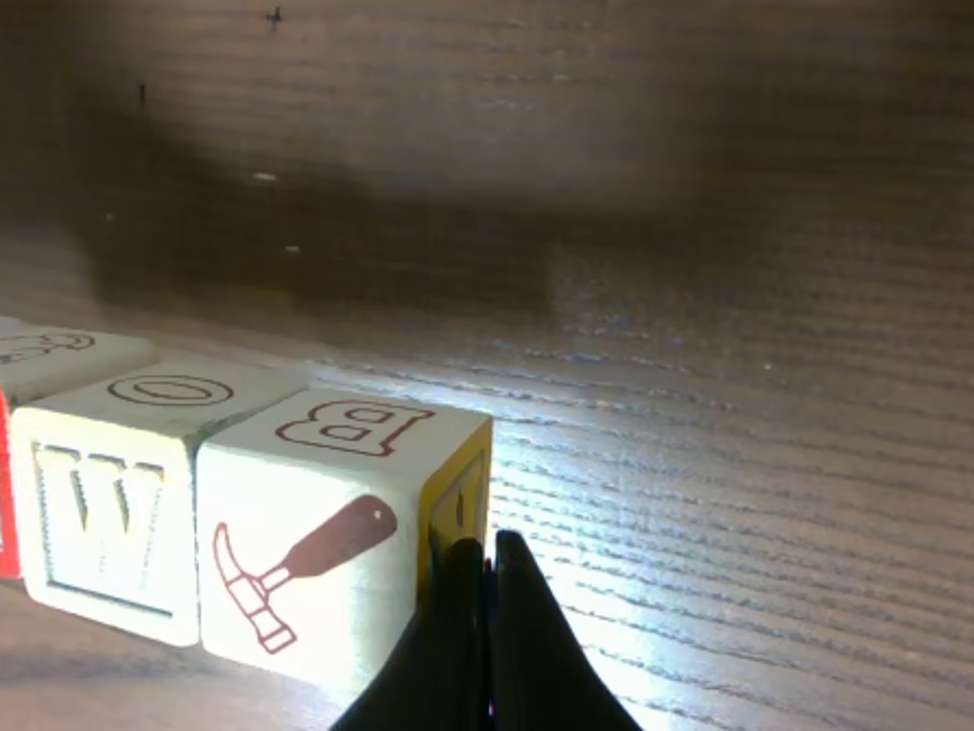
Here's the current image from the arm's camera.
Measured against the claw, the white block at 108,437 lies left.
